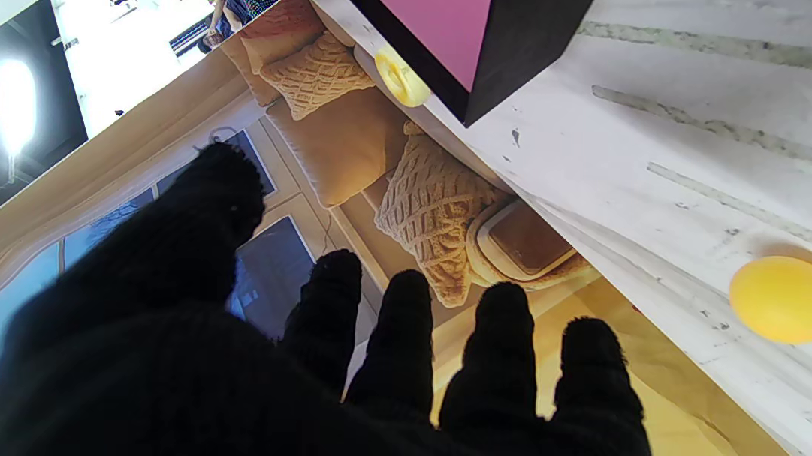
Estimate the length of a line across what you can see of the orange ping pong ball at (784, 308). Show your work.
True size ≈ 4.1 cm
Opposite edges: (778, 342), (795, 257)
Size in pixels = sqrt((795 - 778)^2 + (342 - 257)^2) = 87 px
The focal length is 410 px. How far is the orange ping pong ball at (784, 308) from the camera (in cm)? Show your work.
Depth = focal length * true size / size in pixels = 410 * 4.1 / 87 = 19.3 cm
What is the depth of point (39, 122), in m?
3.873
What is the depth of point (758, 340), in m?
0.263
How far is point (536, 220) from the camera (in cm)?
55.2
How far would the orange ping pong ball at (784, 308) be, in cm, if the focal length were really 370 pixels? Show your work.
Depth = focal length * true size / size in pixels = 370 * 4.1 / 87 = 17.4 cm
